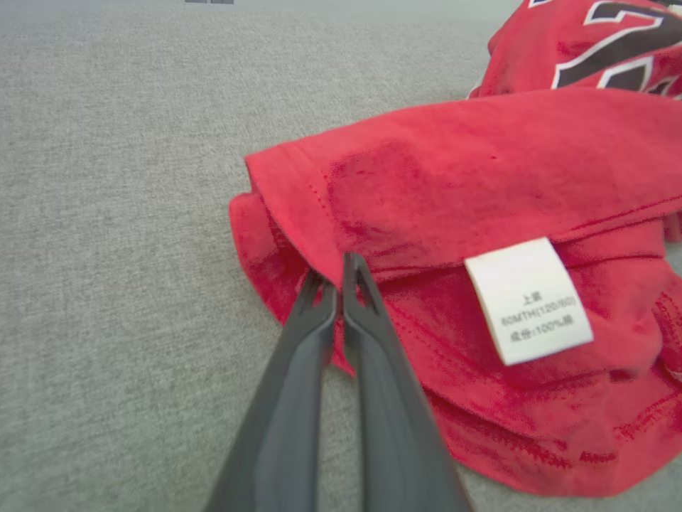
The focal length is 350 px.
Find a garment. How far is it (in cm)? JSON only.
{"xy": [513, 185], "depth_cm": 10.4}
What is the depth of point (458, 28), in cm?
35.1
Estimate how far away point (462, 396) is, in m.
0.107
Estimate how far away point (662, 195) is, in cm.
10.7
